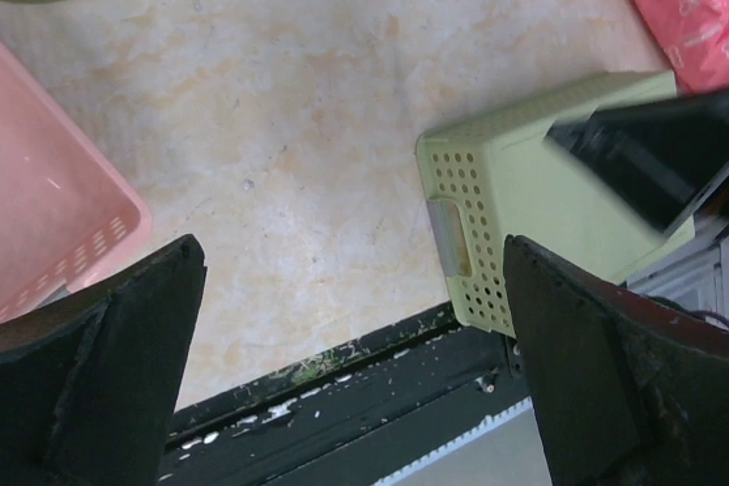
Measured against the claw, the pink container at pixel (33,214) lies left.
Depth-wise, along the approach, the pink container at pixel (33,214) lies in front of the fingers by 127 mm.
